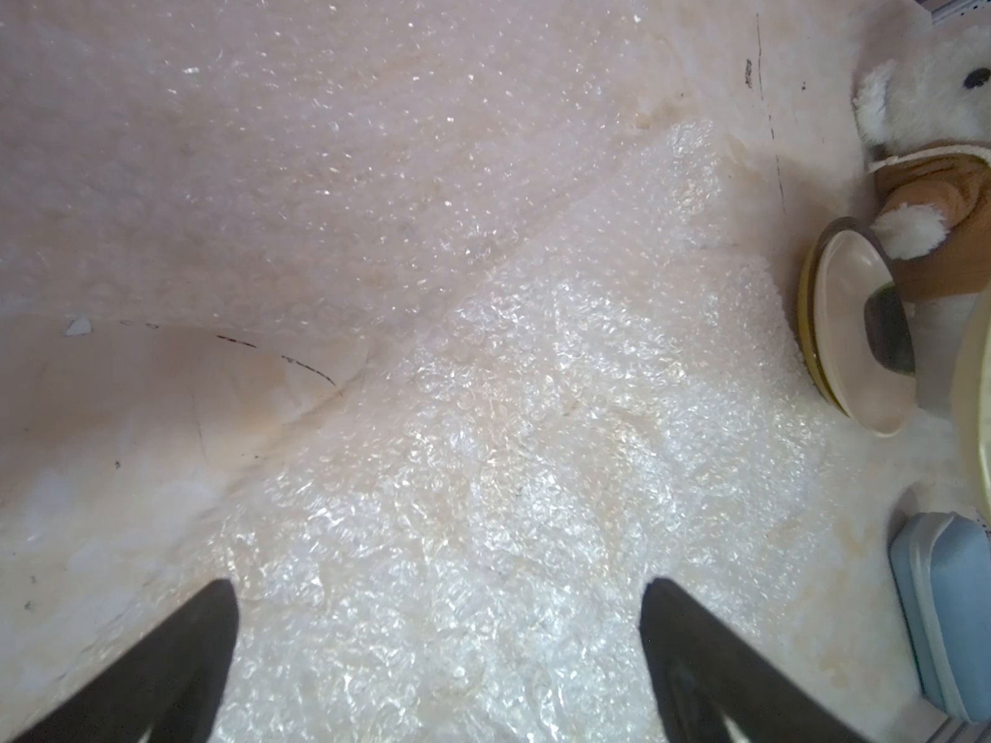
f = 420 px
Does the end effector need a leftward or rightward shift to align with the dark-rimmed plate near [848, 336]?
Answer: For the dark-rimmed plate near [848, 336], it's right.
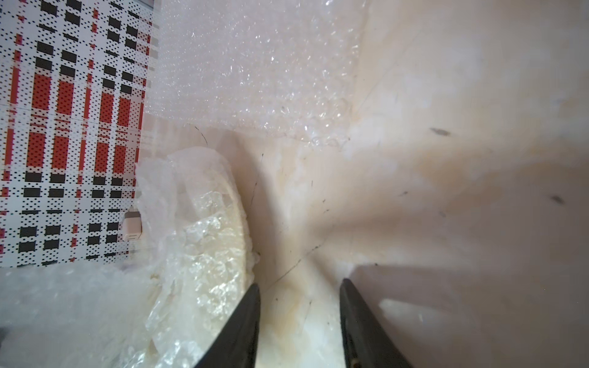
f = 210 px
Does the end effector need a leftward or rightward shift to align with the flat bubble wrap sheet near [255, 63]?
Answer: For the flat bubble wrap sheet near [255, 63], it's left.
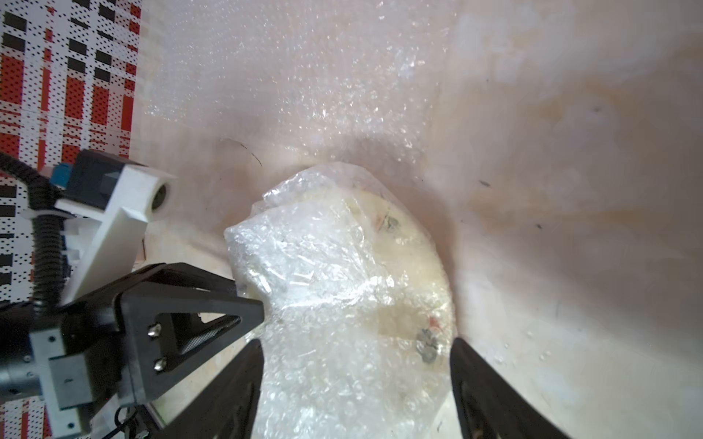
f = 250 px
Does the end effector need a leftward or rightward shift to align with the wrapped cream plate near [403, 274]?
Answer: For the wrapped cream plate near [403, 274], it's right.
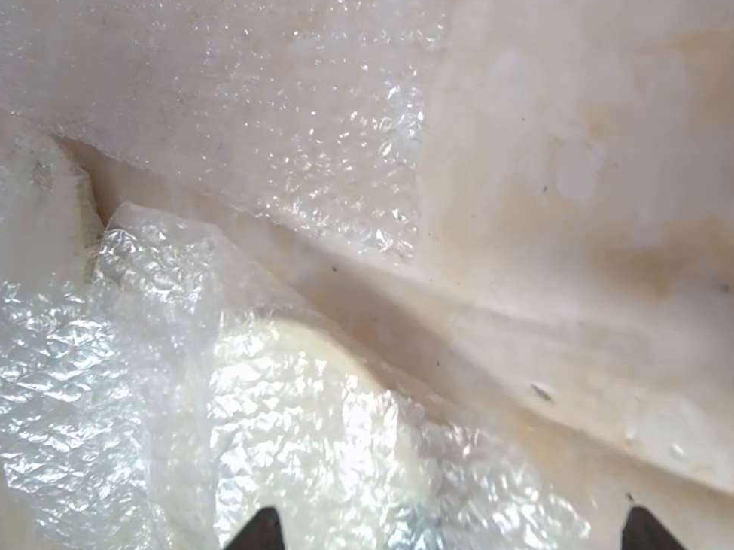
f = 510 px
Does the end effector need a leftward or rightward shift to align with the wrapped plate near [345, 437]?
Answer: For the wrapped plate near [345, 437], it's left.
